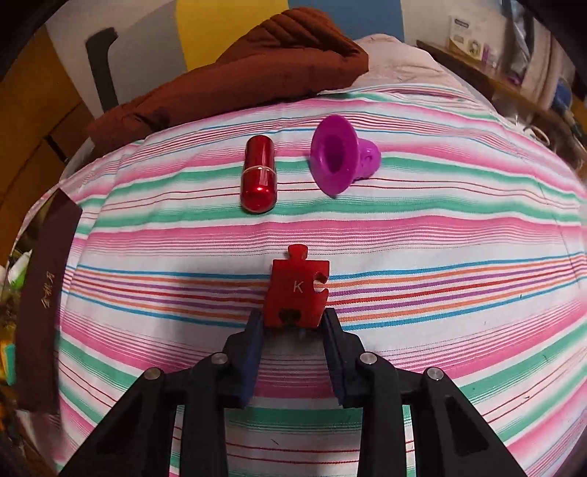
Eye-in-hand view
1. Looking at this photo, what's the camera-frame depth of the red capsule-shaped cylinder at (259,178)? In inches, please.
5.7 in, roughly.
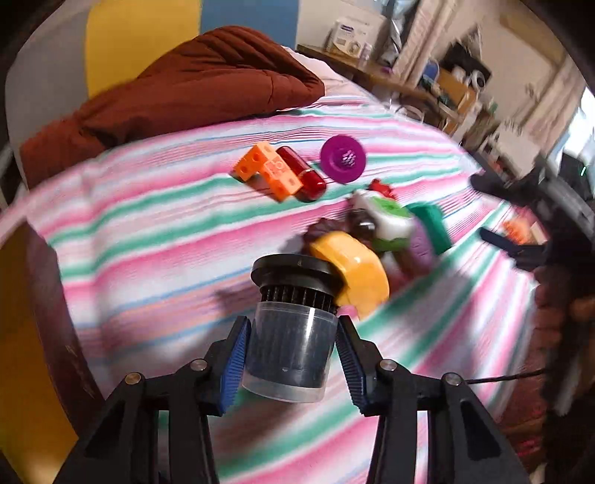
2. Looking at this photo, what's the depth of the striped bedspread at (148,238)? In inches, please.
6.5 in, roughly.
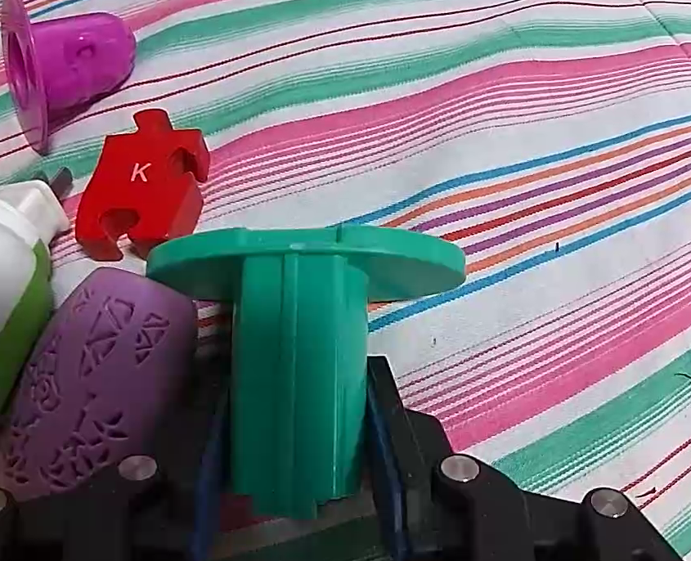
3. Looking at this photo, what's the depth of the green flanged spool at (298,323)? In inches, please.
3.7 in, roughly.
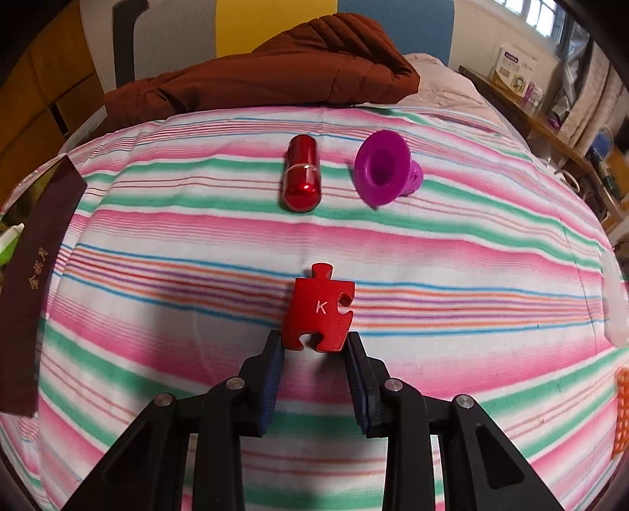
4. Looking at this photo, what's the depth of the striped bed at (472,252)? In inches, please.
6.1 in, roughly.
